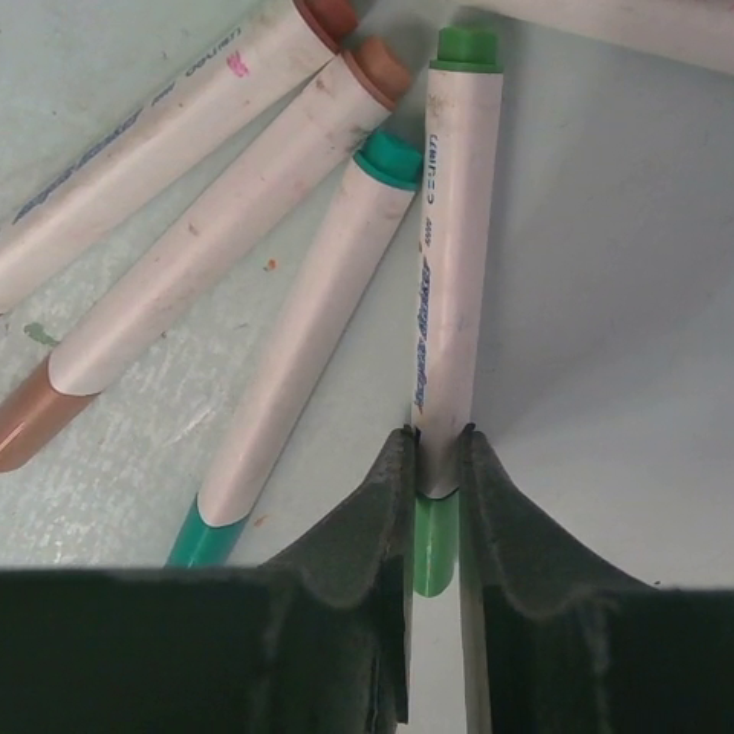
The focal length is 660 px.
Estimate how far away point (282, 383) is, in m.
0.138
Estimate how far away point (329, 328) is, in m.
0.134
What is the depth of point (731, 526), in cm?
16.4
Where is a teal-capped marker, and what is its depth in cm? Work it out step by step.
Pixel: (305, 329)
Endpoints: (268, 344), (322, 371)
Size in pixels = sqrt((322 - 268)^2 + (371 - 344)^2) = 60 px
Physical size ≈ 1.2 cm
Depth = focal length * physical size / size in pixels = 660 * 1.2 / 60 = 13.2 cm
